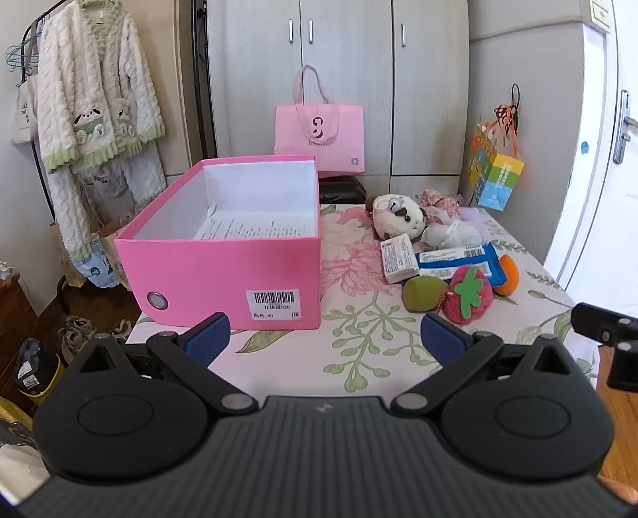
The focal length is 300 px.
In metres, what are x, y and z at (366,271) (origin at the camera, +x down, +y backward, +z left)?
(0.035, -0.390, -0.060)

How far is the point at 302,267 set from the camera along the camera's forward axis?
10.16 inches

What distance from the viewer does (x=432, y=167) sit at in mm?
1210

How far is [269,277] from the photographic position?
0.262 metres

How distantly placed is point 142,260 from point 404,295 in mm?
277

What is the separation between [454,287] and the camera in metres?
0.292

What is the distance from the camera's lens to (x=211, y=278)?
0.261 metres

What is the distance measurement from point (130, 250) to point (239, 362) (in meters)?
0.151

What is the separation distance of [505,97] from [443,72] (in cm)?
29.5

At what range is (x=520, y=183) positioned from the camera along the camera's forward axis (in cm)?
80.1

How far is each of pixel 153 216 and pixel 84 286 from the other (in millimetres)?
1531

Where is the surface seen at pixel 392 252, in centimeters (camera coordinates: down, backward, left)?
(0.9, -38.5, -9.3)

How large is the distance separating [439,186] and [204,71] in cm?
113.5

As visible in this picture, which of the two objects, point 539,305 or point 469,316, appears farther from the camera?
point 539,305

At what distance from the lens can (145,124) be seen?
0.946m

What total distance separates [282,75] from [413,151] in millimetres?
613

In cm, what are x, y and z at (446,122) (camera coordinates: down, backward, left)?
(-52.0, -110.8, -52.9)

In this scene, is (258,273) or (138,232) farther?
(138,232)

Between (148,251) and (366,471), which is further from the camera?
(148,251)

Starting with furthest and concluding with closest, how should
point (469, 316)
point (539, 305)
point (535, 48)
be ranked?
point (535, 48) > point (539, 305) > point (469, 316)

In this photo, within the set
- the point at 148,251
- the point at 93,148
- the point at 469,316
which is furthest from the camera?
the point at 93,148

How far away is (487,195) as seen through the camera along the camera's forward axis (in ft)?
2.800

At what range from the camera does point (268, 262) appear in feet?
0.833
